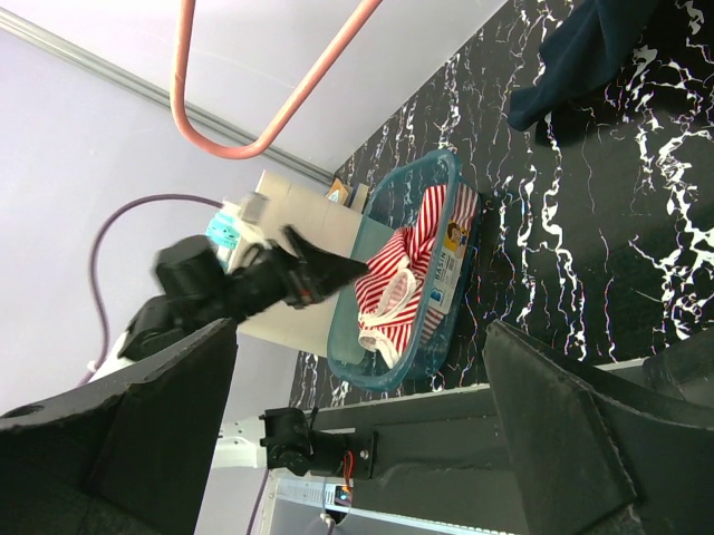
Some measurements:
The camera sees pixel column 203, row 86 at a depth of 106.8 cm.
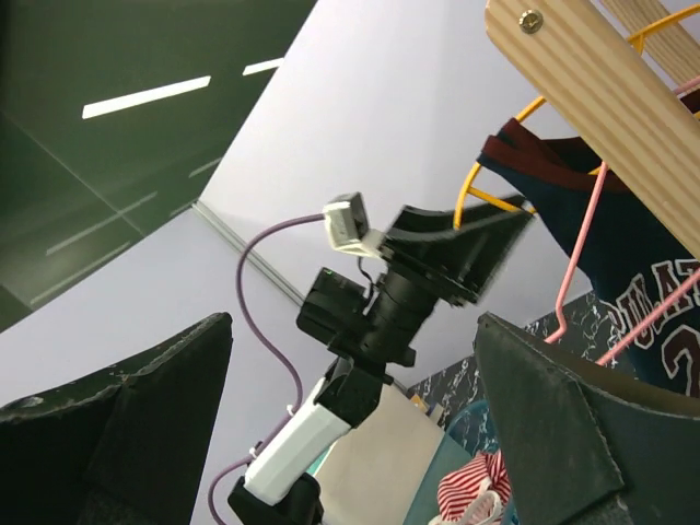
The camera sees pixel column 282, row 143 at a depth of 115.4 cm.
